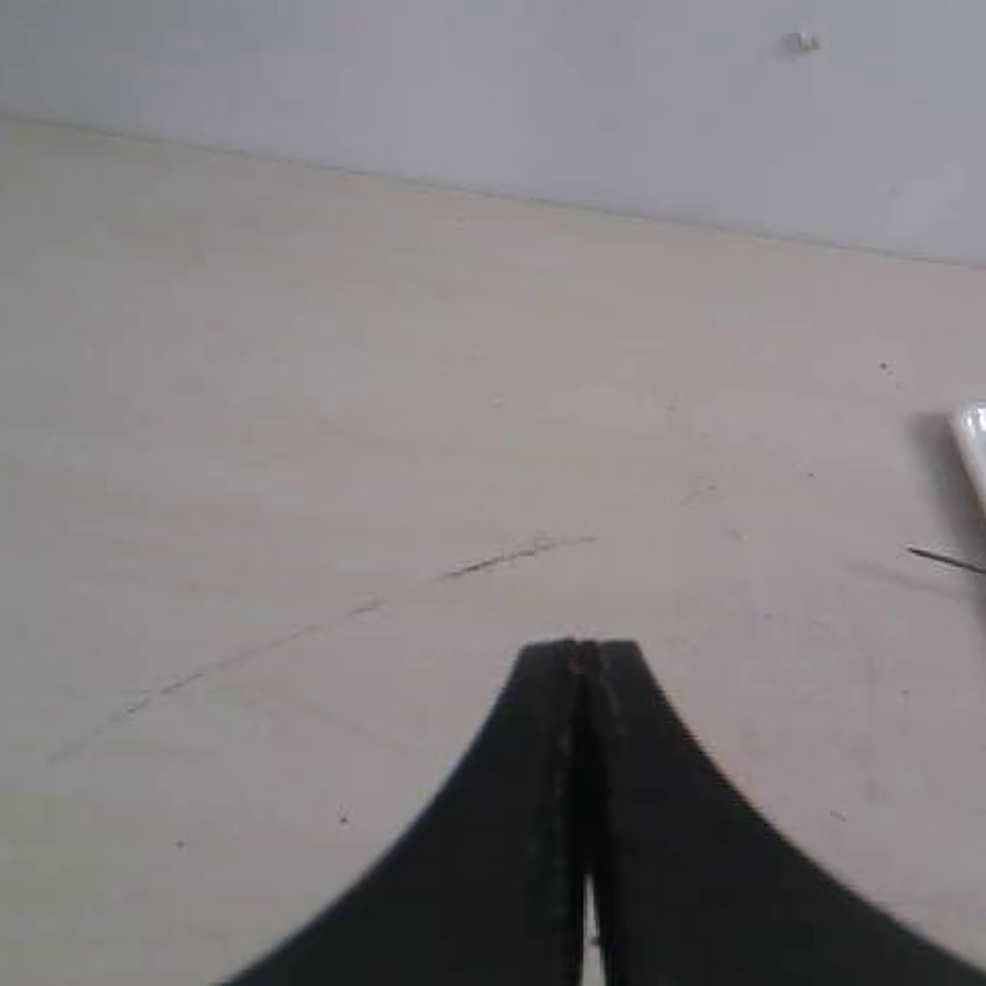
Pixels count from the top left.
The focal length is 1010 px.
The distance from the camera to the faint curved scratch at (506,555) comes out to 0.39 m.
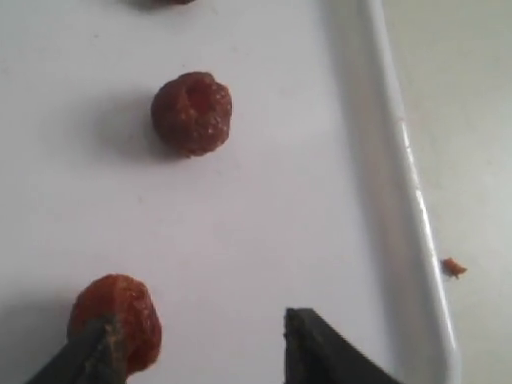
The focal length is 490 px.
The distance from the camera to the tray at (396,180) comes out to 0.18 m.
